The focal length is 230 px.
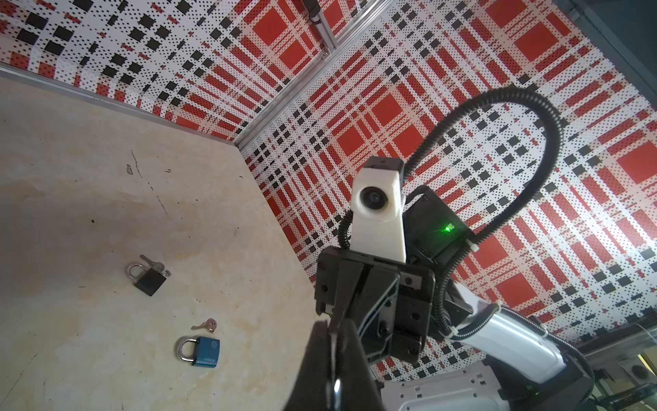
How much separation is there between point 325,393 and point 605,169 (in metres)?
0.828

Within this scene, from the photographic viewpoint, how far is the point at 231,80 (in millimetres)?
652

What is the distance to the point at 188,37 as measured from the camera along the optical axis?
0.507 meters

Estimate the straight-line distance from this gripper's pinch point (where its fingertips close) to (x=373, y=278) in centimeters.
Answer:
8.7

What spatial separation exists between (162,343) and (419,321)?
35.7 centimetres

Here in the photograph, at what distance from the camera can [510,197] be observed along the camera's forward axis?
2.020 ft

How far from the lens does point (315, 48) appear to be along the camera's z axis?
0.711 meters

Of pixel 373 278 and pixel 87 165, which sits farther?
pixel 87 165

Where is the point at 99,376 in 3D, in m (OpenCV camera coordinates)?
(-0.267, 0.185, 0.264)

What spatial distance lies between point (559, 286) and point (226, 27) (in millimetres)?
1002

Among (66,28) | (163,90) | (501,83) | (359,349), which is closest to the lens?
(359,349)

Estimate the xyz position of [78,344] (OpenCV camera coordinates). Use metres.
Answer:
(-0.292, 0.151, 0.265)

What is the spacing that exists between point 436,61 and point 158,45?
694 mm

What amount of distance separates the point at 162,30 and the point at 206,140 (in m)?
0.263

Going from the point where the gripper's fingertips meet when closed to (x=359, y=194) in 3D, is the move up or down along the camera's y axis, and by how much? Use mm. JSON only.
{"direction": "up", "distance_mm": 57}

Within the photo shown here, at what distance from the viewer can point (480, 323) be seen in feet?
0.922

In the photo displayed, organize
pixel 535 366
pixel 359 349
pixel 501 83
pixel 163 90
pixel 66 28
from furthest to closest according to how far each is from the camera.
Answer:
1. pixel 501 83
2. pixel 163 90
3. pixel 66 28
4. pixel 535 366
5. pixel 359 349

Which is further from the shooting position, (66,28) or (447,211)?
(66,28)

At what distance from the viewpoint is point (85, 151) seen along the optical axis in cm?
38.7

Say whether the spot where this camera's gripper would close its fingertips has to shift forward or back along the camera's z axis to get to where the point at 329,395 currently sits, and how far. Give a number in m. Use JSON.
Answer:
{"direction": "back", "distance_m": 0.029}

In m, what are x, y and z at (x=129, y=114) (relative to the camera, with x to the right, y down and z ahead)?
(-0.445, -0.180, 0.503)

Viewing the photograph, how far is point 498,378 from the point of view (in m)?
0.364

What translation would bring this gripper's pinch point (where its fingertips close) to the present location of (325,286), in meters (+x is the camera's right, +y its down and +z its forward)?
(-0.006, 0.021, 0.122)

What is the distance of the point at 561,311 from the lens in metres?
0.587

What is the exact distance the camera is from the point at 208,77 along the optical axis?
60.7cm

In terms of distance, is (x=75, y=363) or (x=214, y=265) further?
(x=214, y=265)

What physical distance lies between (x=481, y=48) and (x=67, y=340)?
958 mm
